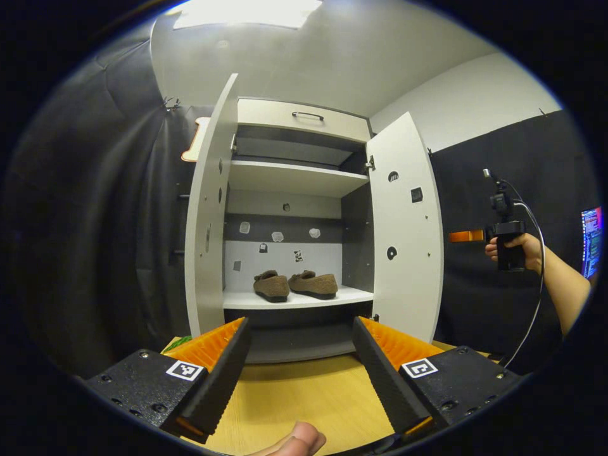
[request] nearer the camera? the spot at pixel 175,152 or the white cabinet shelf located at 300,299
[reply] the white cabinet shelf located at 300,299
[request] For the spot at pixel 323,366 and the spot at pixel 315,205, which is farther from the camera?
[reply] the spot at pixel 315,205
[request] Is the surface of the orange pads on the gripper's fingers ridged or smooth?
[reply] ridged
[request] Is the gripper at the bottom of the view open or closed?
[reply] open
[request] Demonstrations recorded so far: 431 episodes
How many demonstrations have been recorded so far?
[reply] 431 episodes
[request] So how far away from us is the spot at pixel 446,297 in this picture?
[reply] 39.4 in
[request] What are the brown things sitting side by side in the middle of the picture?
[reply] a pair of shoes
